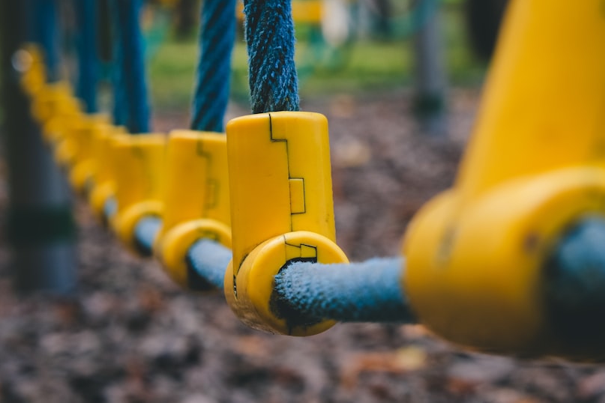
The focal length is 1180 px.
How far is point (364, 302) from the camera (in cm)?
57.5
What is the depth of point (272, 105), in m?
0.63
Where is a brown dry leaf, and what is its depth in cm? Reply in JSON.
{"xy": [383, 363], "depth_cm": 122.4}
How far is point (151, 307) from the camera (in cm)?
139.6
